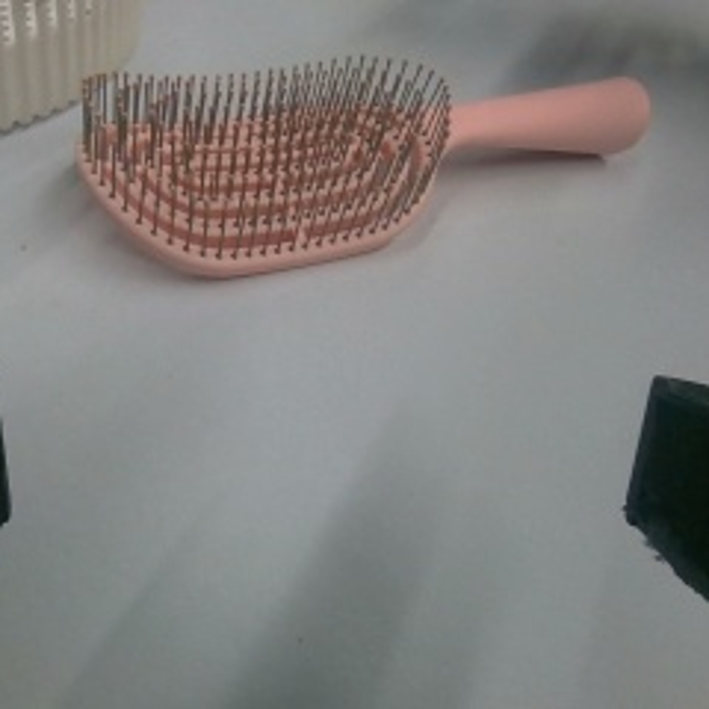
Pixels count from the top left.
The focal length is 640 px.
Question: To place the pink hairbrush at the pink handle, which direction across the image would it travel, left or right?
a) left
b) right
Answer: b) right

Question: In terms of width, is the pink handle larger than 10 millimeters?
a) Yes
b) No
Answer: a) Yes

